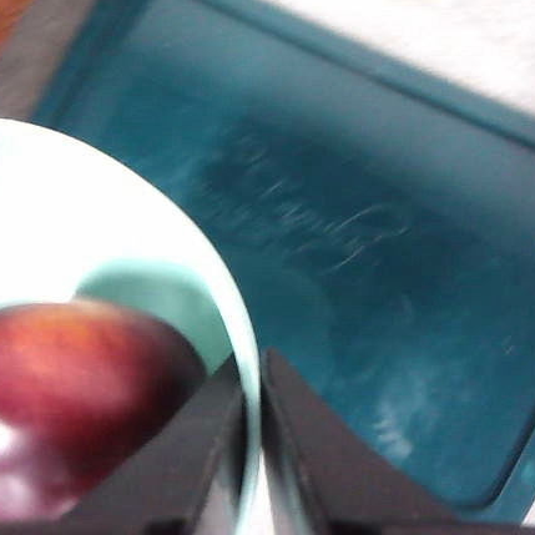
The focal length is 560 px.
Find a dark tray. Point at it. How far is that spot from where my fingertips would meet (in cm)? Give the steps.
Where the fingertips would meet: at (256, 369), depth ≈ 12.3 cm
Dark tray: at (432, 248), depth ≈ 23.3 cm
Forward = object depth - fingertip depth = 23.3 - 12.3 = 11.0 cm
Right of the fingertips ≈ 7.4 cm
Down from the fingertips ≈ -2.4 cm
Distance = sqrt(forward^2 + right^2 + down^2) = sqrt(11.0^2 + 7.4^2 + (-2.4)^2) = 13.5 cm
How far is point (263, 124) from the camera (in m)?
0.253
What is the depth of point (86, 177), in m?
0.137
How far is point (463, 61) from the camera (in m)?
0.242
